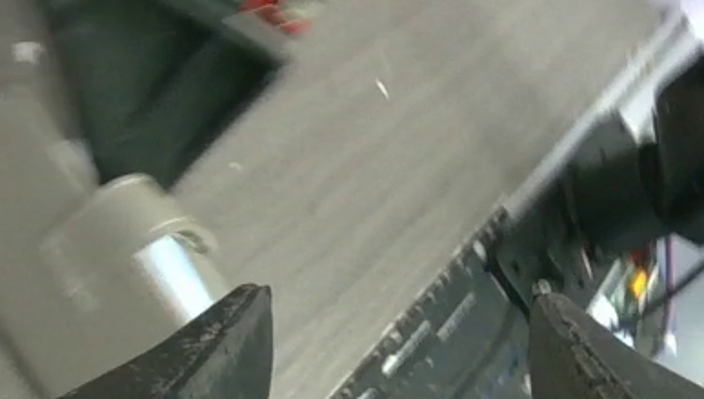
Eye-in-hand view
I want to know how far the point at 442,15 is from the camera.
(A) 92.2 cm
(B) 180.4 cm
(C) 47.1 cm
C
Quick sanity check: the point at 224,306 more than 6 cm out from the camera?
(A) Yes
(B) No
A
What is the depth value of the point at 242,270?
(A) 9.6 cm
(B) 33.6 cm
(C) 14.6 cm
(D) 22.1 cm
B
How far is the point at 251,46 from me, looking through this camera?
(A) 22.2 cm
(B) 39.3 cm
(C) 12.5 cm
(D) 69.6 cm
A
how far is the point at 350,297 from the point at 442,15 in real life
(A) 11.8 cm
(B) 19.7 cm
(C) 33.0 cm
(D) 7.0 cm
B
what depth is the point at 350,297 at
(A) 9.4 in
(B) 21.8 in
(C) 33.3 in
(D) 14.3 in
D
